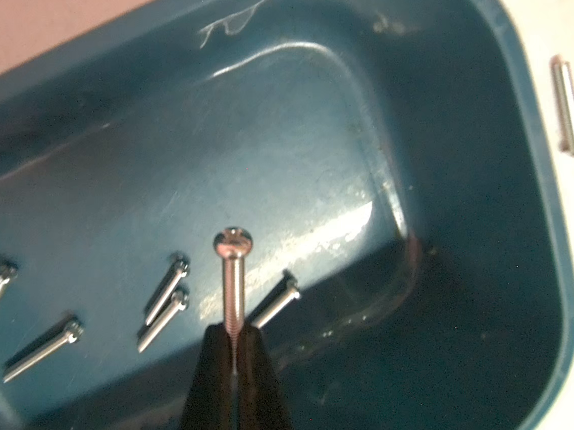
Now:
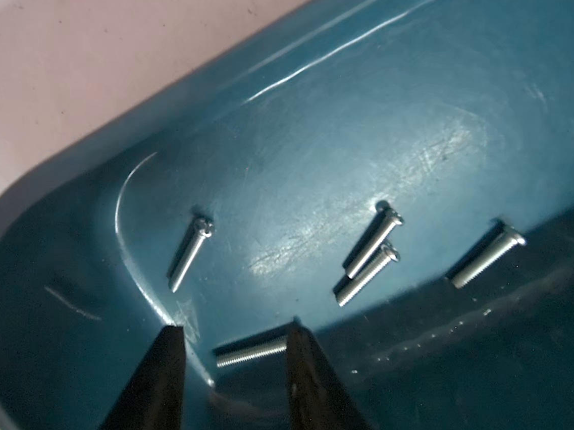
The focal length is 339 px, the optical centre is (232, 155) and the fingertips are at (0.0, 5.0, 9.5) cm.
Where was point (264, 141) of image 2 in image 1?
[62, 194]
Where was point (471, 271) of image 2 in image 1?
[262, 320]
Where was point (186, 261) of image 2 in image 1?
out of view
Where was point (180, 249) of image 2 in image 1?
out of view
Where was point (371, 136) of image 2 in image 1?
[159, 194]
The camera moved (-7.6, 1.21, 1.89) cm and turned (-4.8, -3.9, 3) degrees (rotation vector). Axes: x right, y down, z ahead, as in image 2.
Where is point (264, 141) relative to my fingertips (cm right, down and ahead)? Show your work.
Match in image 1: (62, 194)
Lens distortion: small
Corrected for the turn = (62, 194) rotated by (4.8, 3.9, -3) degrees = (92, 173)
Shift in x = 92 - 264 = -172 px
Pixels from centre = 92 - 232 = -140 px
Depth = (focal length * move right - pixels from centre * move ahead) / shift = (339 * (-7.6) - (-140) * 1.89) / (-172) = (-2576.4 - (-264.6)) / (-172) = -2311.8 / (-172) = 13.4 cm
Right of the camera = (x - centre x) * depth / focal length = (264 - 232) * 13.4 / 339 = 1.3 cm
Down from the camera = (y - centre y) * depth / focal length = (141 - 155) * 13.4 / 339 = -0.6 cm
Offset = (right, down, depth) - fingertips = (1.3, -0.6, 13.4) - (0.0, 5.0, 9.5) = (1.3, -5.6, 3.9) cm
Between the fingers? no
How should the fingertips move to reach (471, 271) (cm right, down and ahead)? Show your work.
Match in image 1: (262, 320)
Lens distortion: small
Corrected for the turn = (262, 320) rotated by (4.8, 3.9, -3) degrees = (292, 285)
Shift in x = 292 - 471 = -179 px
Pixels from centre = 292 - 232 = 60 px
Depth = (focal length * move right - pixels from centre * move ahead) / shift = (339 * (-7.6) - 60 * 1.89) / (-179) = (-2576.4 - 113.4) / (-179) = -2689.8 / (-179) = 15.0 cm
Right of the camera ~ 10.6 cm
Down from the camera ~ 4.8 cm
Offset = (right, down, depth) - fingertips = (10.6, 4.8, 15.0) - (0.0, 5.0, 9.5) = (10.6, -0.2, 5.5) cm
Between the fingers? no
